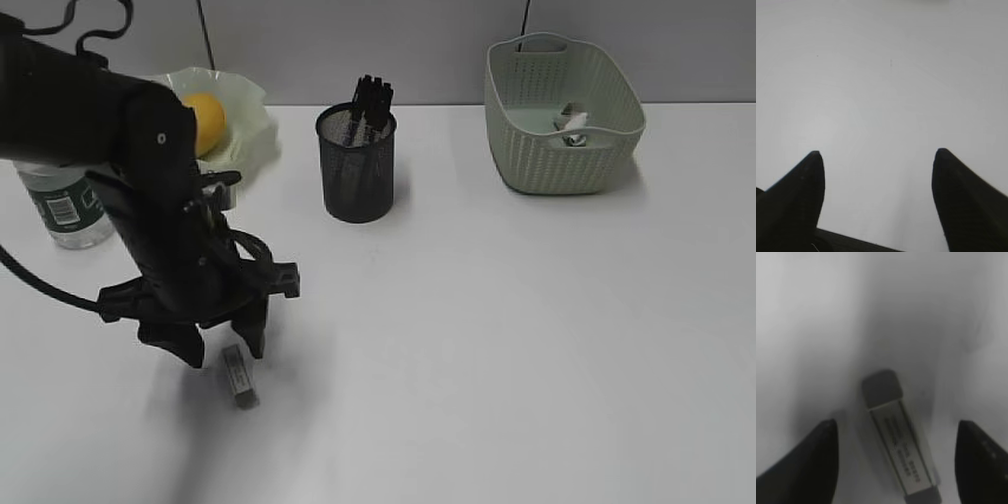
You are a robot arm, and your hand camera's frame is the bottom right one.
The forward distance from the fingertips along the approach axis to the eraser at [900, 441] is 12 mm.
